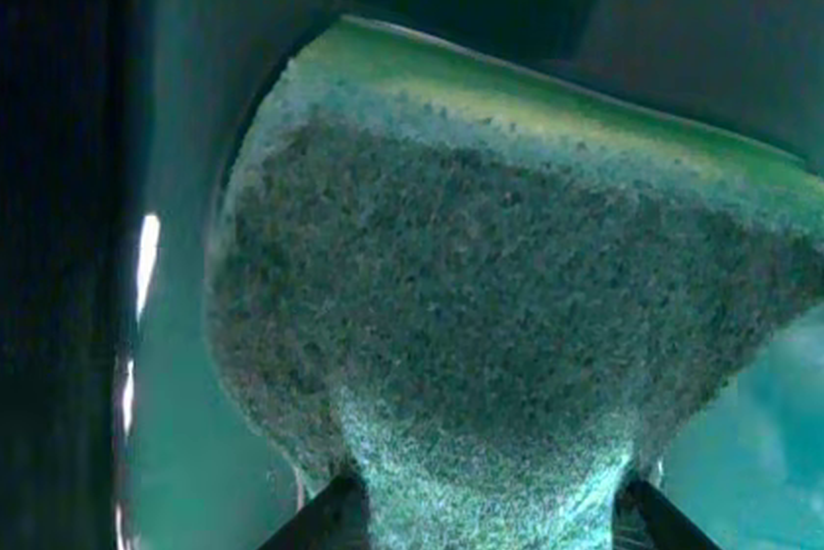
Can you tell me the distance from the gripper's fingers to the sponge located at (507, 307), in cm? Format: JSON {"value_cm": 4.1}
